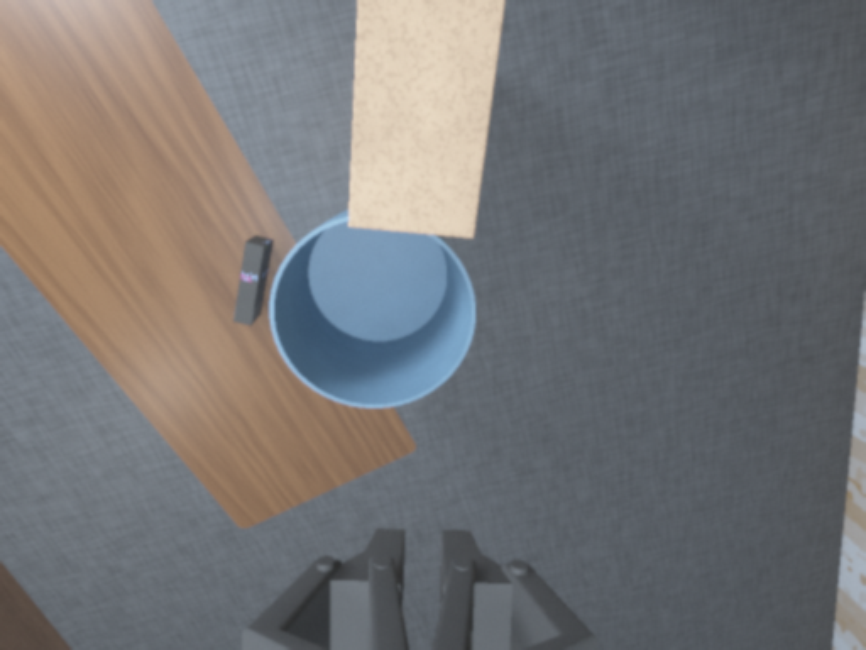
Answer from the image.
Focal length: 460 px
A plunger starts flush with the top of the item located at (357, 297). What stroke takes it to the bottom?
about 13.7 centimeters
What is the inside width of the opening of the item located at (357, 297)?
about 16.2 centimeters
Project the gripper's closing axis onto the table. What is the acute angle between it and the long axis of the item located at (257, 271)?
about 76°
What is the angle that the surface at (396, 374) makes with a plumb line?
about 2°
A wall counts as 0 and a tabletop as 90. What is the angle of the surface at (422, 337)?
about 4°
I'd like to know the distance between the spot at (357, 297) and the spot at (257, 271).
about 10.8 centimeters
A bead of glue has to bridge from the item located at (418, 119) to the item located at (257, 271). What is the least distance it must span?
about 10.9 centimeters
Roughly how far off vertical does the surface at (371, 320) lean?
about 90°
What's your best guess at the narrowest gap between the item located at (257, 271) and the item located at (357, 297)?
about 3.6 centimeters
